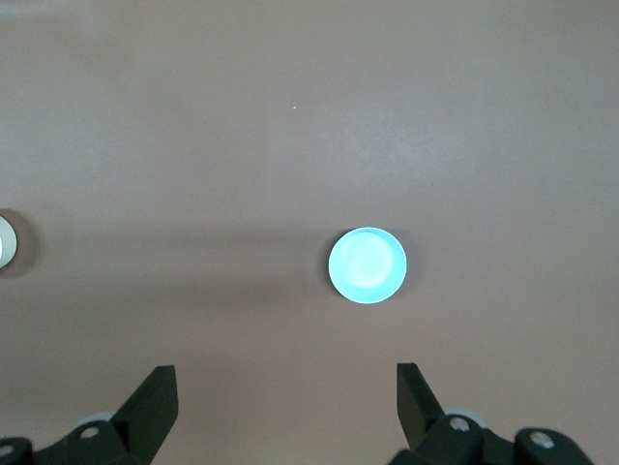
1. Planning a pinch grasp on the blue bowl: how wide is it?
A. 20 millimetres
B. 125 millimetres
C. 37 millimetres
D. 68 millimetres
B. 125 millimetres
